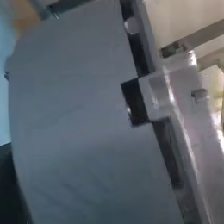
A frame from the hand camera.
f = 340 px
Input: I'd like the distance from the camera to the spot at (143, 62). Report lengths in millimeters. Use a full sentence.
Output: Measured from the camera, the spot at (143, 62) is 71 mm away.
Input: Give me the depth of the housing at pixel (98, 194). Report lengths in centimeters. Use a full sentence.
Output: Relative to the camera, the housing at pixel (98, 194) sits at a depth of 6.4 cm.
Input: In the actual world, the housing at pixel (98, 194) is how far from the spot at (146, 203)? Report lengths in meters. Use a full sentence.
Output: The actual distance between the housing at pixel (98, 194) and the spot at (146, 203) is close to 0.009 m.
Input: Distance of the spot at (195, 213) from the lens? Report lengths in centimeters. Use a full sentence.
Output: The camera sees the spot at (195, 213) at a depth of 6.3 cm.
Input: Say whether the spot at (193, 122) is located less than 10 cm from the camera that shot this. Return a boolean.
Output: True
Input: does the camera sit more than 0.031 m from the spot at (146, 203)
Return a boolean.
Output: True
